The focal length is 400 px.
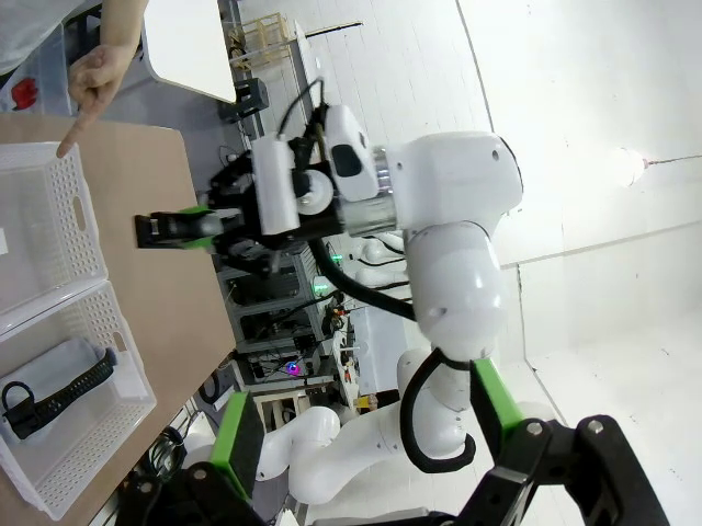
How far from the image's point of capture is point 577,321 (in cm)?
431.9

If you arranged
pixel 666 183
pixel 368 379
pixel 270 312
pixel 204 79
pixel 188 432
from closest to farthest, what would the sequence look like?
pixel 188 432, pixel 204 79, pixel 368 379, pixel 270 312, pixel 666 183

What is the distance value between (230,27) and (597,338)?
560.5 cm

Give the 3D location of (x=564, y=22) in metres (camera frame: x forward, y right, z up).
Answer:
(3.440, 2.394, 2.803)

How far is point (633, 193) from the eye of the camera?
3837 mm

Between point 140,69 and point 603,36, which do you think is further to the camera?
point 603,36

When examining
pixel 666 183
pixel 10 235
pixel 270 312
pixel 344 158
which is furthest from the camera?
pixel 666 183

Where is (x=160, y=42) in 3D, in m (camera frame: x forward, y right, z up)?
(0.825, -0.496, 0.587)

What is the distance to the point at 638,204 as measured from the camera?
3.860m

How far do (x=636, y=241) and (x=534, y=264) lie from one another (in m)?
1.427

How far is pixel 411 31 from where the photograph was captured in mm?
3711

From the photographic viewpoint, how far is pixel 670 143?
11.735ft

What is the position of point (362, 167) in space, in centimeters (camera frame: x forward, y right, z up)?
(33.0, 0.8, 8.7)

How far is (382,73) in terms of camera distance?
3.876 metres

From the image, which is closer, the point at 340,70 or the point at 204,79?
the point at 204,79

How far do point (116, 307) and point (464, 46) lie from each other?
4.294 m

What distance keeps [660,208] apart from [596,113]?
57.66 inches

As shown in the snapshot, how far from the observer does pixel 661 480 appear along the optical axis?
210.6 cm

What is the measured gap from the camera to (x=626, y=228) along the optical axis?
3.961 meters

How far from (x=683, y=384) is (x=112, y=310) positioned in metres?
4.633

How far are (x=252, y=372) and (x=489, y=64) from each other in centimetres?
381.0

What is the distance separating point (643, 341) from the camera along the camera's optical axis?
394.6 cm

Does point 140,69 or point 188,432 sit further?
point 140,69
